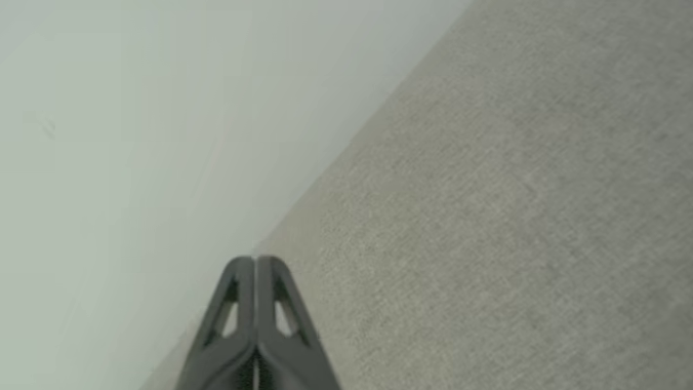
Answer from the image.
What distance is the surface at (100,102) from the camera at (inches)? Answer in JSON.
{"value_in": 22.4}
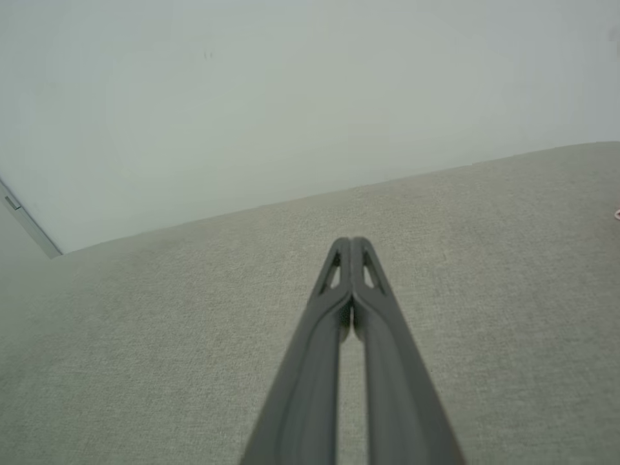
What distance is the surface at (412,184) from the camera at (inches)? Answer in JSON.
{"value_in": 17.1}
